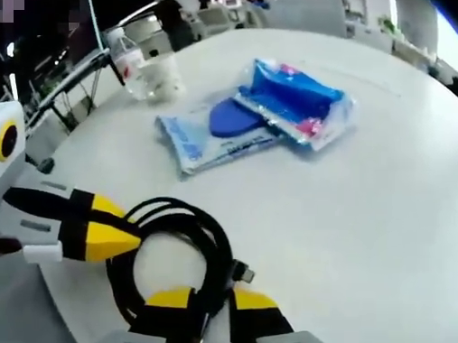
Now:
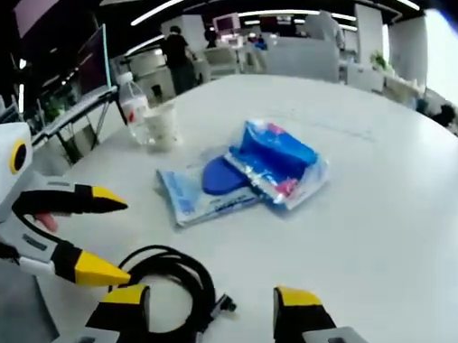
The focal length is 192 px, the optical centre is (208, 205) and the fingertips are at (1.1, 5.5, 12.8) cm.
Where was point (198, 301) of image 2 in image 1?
[213, 263]
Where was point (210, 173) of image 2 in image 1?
[218, 115]
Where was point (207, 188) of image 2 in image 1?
[216, 130]
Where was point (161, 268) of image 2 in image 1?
[166, 225]
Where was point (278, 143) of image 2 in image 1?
[294, 81]
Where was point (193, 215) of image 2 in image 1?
[201, 160]
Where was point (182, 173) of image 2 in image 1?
[186, 118]
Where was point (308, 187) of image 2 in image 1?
[335, 127]
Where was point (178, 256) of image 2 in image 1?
[187, 211]
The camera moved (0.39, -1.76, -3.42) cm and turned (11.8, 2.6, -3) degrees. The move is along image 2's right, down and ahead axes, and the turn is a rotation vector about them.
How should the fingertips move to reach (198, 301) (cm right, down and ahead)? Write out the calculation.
Same point in image 1: (213, 263)
Lens distortion: small
Without the rotation = (213, 263) rotated by (-11.8, -2.6, 3) degrees = (200, 310)
Parallax in y = 310 - 301 = 9 px, too small to triangulate
Depth by eye ~ 15.6 cm
Right of the camera ~ -0.9 cm
Down from the camera ~ 8.6 cm
Offset = (right, down, depth) - fingertips = (-0.9, 8.6, 15.6) - (1.1, 5.5, 12.8) = (-2.0, 3.1, 2.8) cm
Is that point where the fingertips would close? no
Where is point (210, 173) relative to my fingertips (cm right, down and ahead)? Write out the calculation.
Same point in image 1: (218, 115)
Lens distortion: too large to triangulate
Depth by eye ~ 27.0 cm
Right of the camera = (x - centre x) * depth / focal length = (210 - 208) * 27.0 / 192 = 0.3 cm
Down from the camera = (y - centre y) * depth / focal length = (173 - 205) * 27.0 / 192 = -4.5 cm
Offset = (right, down, depth) - fingertips = (0.3, -4.5, 27.0) - (1.1, 5.5, 12.8) = (-0.8, -10.0, 14.2) cm
Is that point where the fingertips would close? no
